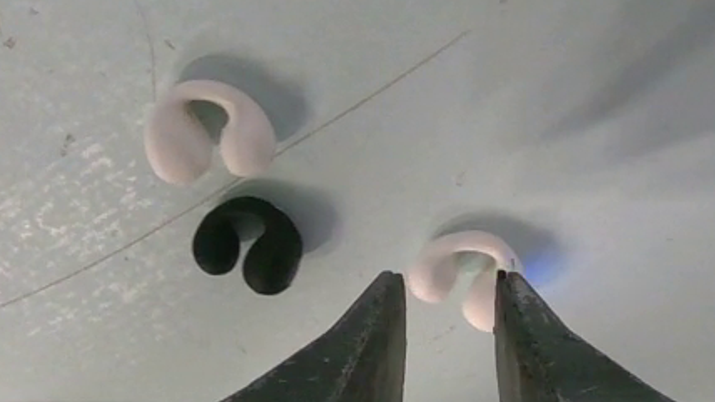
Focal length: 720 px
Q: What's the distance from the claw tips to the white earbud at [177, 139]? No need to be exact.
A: The gap from the gripper tips to the white earbud at [177, 139] is around 0.07 metres.
